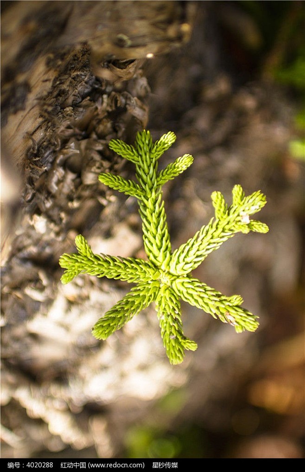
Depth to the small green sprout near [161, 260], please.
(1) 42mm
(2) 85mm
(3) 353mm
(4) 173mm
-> 4
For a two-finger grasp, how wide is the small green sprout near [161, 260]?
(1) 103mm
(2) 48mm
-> 1
